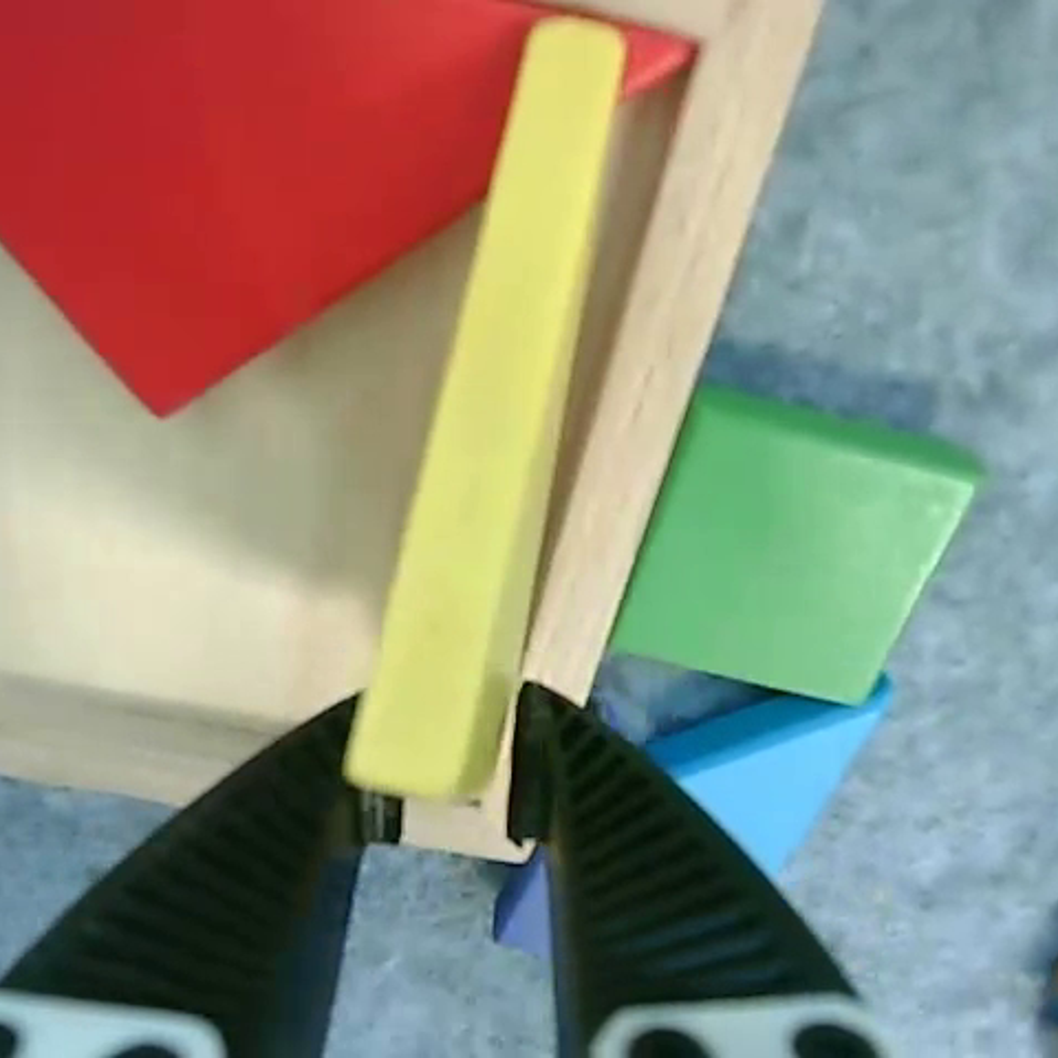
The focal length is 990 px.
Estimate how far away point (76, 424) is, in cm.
12.3
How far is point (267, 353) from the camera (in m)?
0.117
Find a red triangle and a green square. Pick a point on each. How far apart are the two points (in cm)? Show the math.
Red triangle: pixel (195, 166), depth ≈ 10.0 cm
Green square: pixel (801, 527), depth ≈ 11.8 cm
Offset in the image plane ≈ 7.6 cm
Depth offset = 11.8 - 10.0 = 1.8 cm
Straight-line distance = √(offset in the image plane² + depth offset²) = √(7.6² + 1.8²) = 7.8 cm
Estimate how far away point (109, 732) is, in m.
0.140
